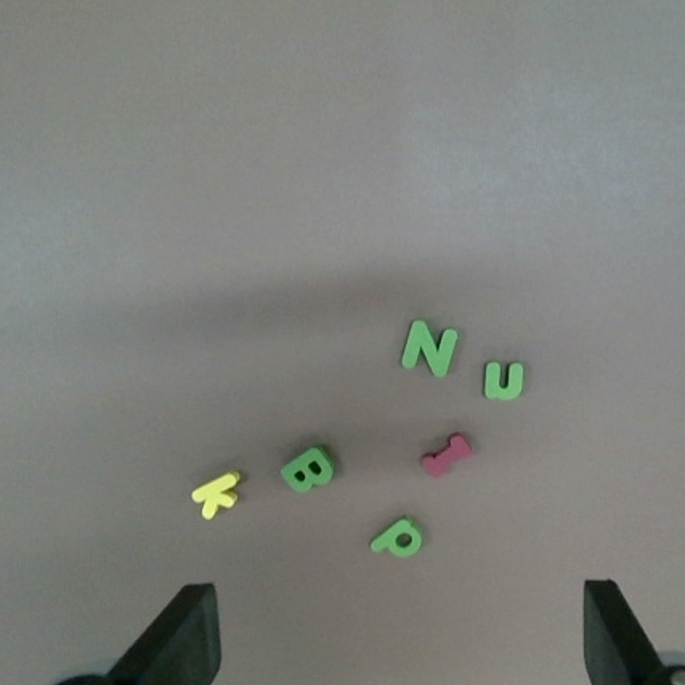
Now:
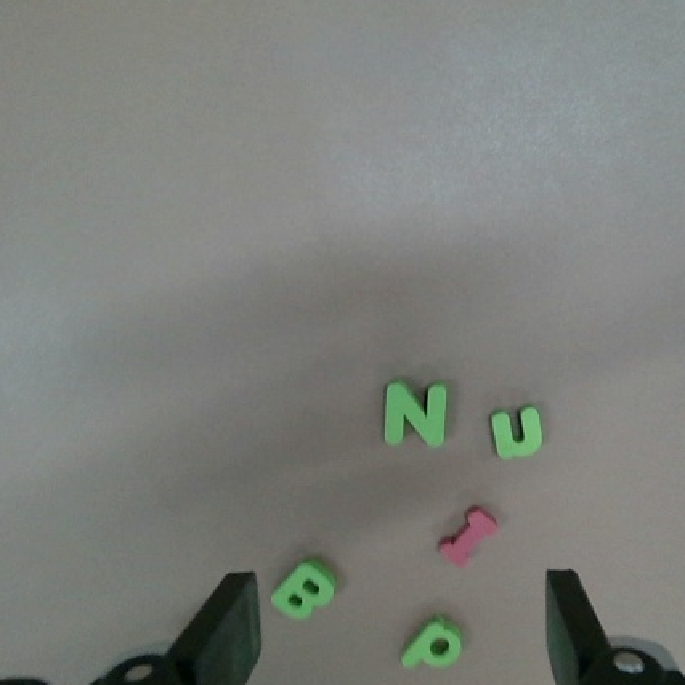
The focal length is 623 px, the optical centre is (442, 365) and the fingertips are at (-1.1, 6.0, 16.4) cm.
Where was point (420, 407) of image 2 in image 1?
[434, 344]
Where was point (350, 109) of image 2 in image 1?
[435, 107]
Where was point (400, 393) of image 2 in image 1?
[421, 329]
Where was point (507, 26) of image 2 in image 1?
[565, 74]
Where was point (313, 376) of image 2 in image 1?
[357, 302]
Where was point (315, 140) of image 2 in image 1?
[403, 124]
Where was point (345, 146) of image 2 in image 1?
[425, 134]
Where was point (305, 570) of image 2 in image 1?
[314, 453]
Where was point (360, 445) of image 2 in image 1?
[379, 363]
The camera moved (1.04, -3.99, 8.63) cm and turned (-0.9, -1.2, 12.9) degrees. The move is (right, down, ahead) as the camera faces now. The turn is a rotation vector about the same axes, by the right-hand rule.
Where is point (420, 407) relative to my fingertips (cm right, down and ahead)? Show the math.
Match in image 1: (434, 344)
Lens distortion: small
Without the rotation = (434, 344) rotated by (0.9, 1.2, -12.9) degrees = (441, 335)
Shift in y = 335 - 407 = -72 px
Pixels from centre = 335 - 365 = -30 px
Depth = (focal length · move down - pixels from centre · move ahead) / shift = (623 · (-3.99) - (-30) · 8.63) / (-72) = (-2485.77 - (-258.9)) / (-72) = -2226.87 / (-72) = 30.9 cm
Right of the camera = (x - centre x) · depth / focal length = (420 - 442) · 30.9 / 623 = -1.1 cm
Down from the camera = (y - centre y) · depth / focal length = (407 - 365) · 30.9 / 623 = 2.1 cm
Offset = (right, down, depth) - fingertips = (-1.1, 2.1, 30.9) - (-1.1, 6.0, 16.4) = (0.0, -3.9, 14.5) cm
Would closing now pinch that exact spot? no
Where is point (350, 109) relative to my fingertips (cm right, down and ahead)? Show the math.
Match in image 1: (435, 107)
Lens distortion: small
Without the rotation = (435, 107) rotated by (0.9, 1.2, -12.9) degrees = (389, 102)
Shift in x = 389 - 350 = 39 px
Pixels from centre = 389 - 442 = -53 px
Depth = (focal length · move right - pixels from centre · move ahead) / shift = (623 · 1.04 - (-53) · 8.63) / 39 = (647.92 - (-457.39)) / 39 = 1105.31 / 39 = 28.3 cm
Right of the camera = (x - centre x) · depth / focal length = (350 - 442) · 28.3 / 623 = -4.2 cm
Down from the camera = (y - centre y) · depth / focal length = (109 - 365) · 28.3 / 623 = -11.6 cm
Offset = (right, down, depth) - fingertips = (-4.2, -11.6, 28.3) - (-1.1, 6.0, 16.4) = (-3.1, -17.6, 11.9) cm
Would closing now pinch that exact spot? no
